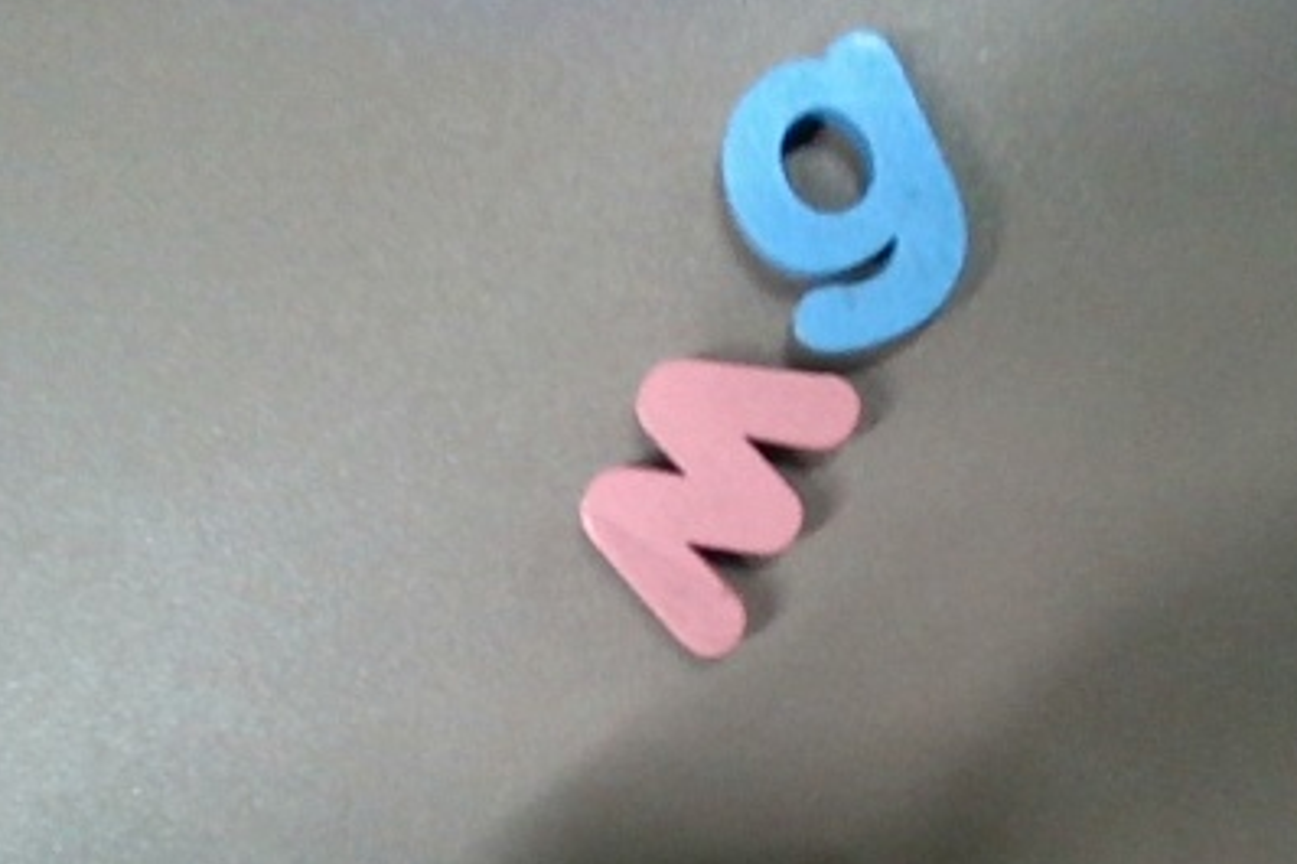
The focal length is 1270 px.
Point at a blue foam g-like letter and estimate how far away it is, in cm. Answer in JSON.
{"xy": [884, 259], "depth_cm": 14.7}
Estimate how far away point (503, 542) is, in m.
0.155
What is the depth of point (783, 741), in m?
0.157
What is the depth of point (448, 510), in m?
0.155
